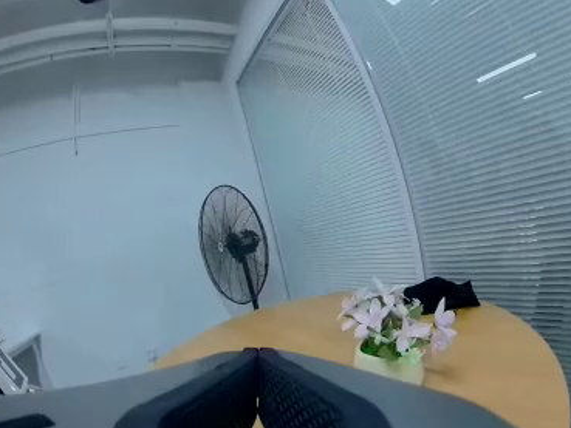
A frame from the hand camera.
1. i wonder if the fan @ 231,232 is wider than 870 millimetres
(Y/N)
N
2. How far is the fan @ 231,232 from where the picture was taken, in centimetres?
155.4
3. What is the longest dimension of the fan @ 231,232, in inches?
32.5
